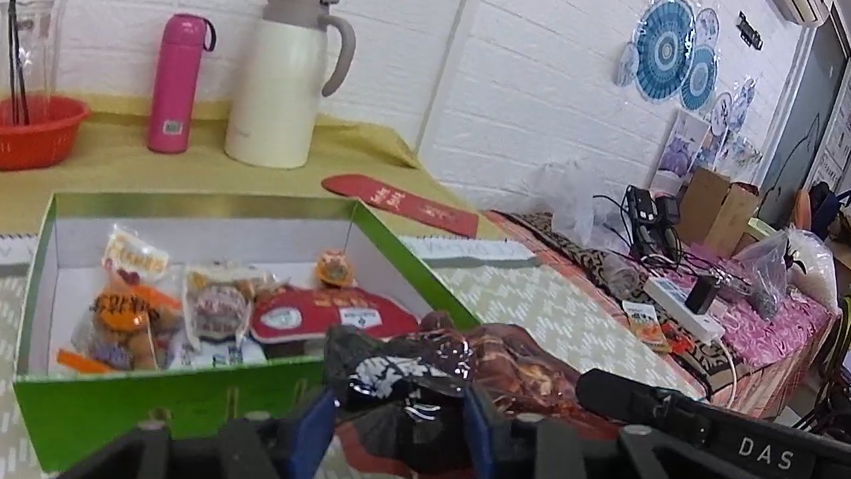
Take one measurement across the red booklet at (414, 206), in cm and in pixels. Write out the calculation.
Real size ≈ 23.0 cm
Edge pixels: (327, 177), (477, 228)
Size in pixels = √((477 - 327)² + (228 - 177)²) = 158 px
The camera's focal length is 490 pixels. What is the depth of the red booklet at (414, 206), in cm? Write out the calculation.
Depth = focal length · real size / size in pixels = 490 · 23.0 / 158 = 71.3 cm
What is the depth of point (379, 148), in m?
0.850
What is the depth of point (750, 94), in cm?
149.9
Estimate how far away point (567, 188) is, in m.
1.130
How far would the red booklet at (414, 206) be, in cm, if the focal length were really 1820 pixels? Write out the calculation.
Depth = focal length · real size / size in pixels = 1820 · 23.0 / 158 = 264.9 cm
